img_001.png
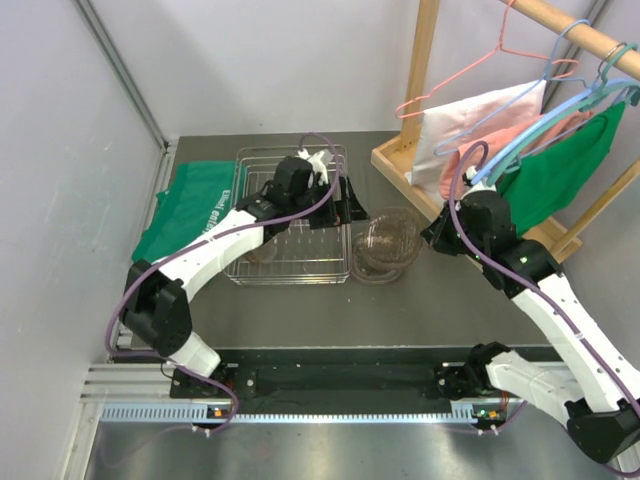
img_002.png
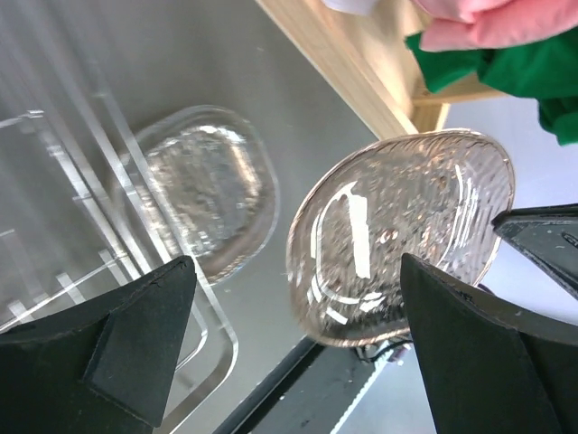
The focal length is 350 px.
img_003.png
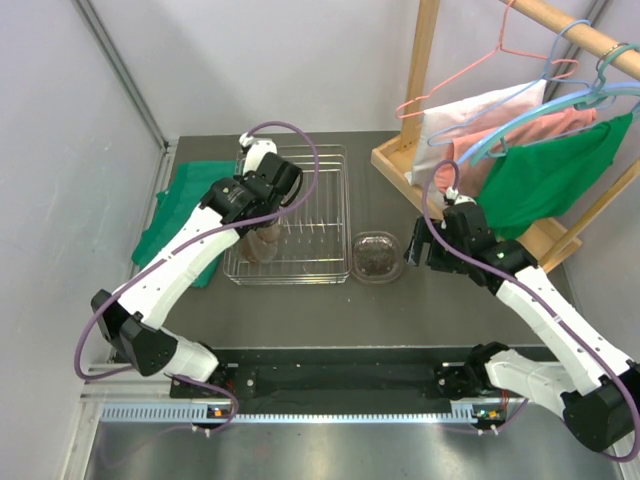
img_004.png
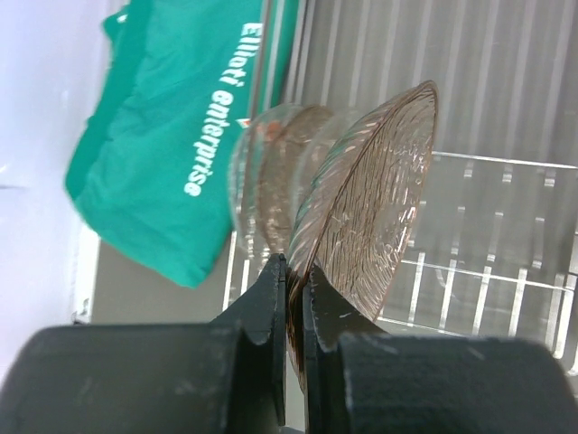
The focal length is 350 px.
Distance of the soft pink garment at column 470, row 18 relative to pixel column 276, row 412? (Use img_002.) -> 43.3 cm.
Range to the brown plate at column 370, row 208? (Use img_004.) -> 18.0 cm.
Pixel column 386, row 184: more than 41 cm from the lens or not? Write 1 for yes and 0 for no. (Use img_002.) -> 0
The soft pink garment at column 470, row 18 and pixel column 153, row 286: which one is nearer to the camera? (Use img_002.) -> Pixel column 153, row 286.
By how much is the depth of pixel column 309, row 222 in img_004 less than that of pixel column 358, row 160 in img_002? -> 5.3 cm.
